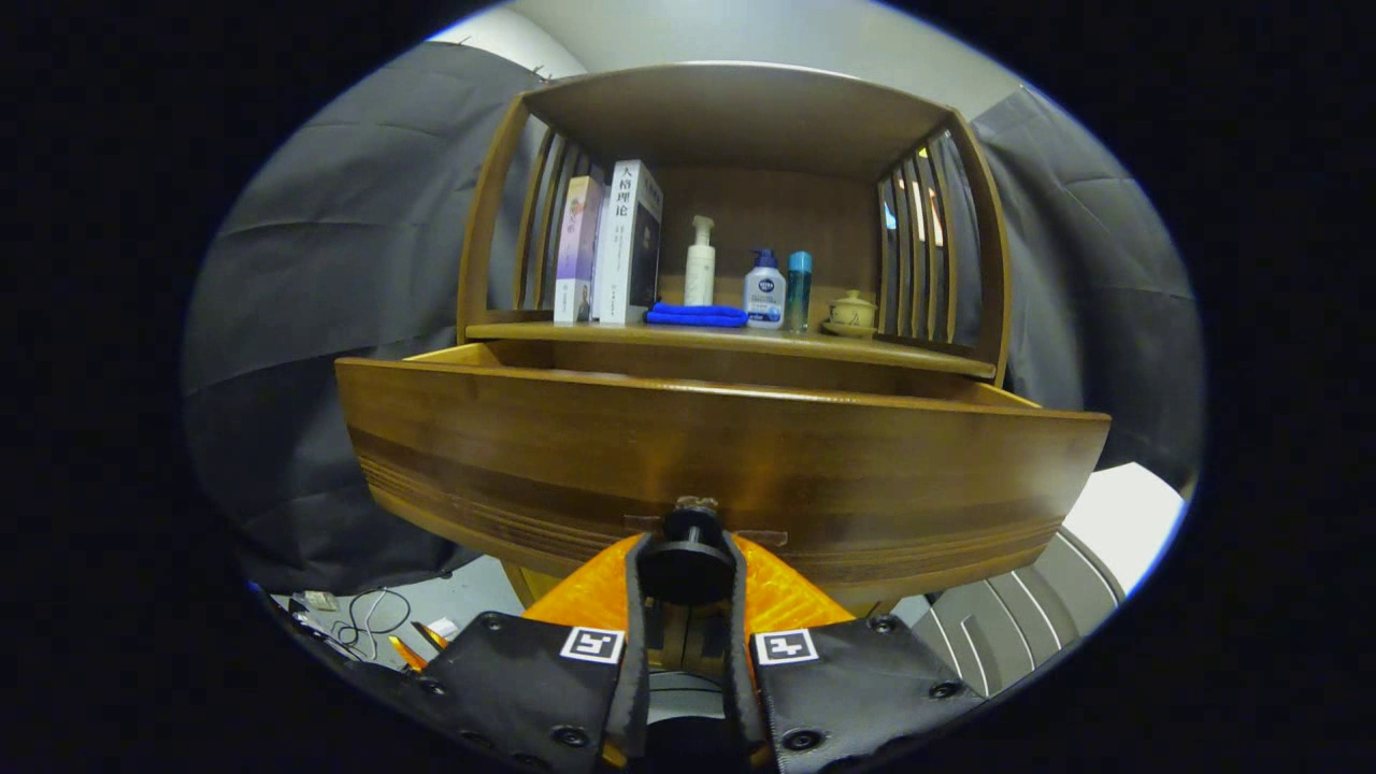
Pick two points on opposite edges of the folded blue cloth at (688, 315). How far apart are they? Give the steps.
Actual size: about 13.7 cm
Opposite edges: (645, 313), (748, 318)
Size in pixels = sqrt((748 - 645)^2 + (318 - 313)^2) = 103 px
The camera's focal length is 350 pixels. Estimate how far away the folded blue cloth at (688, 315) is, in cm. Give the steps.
Depth = focal length * actual size / size in pixels = 350 * 13.7 / 103 = 46.6 cm
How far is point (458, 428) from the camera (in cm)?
13.7
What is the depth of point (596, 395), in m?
0.127
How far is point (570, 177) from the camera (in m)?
0.417
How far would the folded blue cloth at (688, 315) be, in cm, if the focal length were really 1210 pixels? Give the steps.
Depth = focal length * actual size / size in pixels = 1210 * 13.7 / 103 = 160.9 cm
